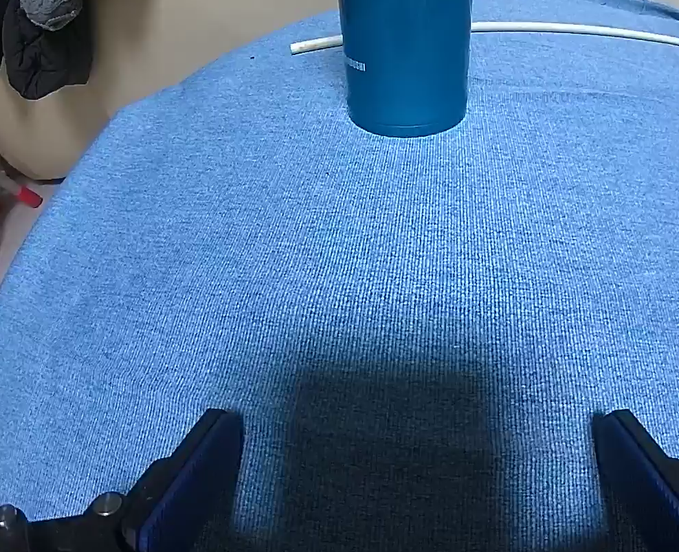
- Quick sanity check: pixel (588, 234) more than 200 mm out from the camera? (yes/no)
= no
- Estimate how far from the lens pixel (405, 280) is. Answer in millimeters. No need to be exact. Digits only.
= 145
- what is distance of the blue tablecloth located at (417, 248) to the camera
Answer in millimeters. No need to be exact. Digits only.
= 154
- I'd like the distance from the camera to pixel (310, 330). Answer in millimeters. No need to be exact. Digits only.
= 138
- Find the distance between pixel (508, 538) and the camera. Answer in millimeters. No need to be exact. Digits only.
= 87
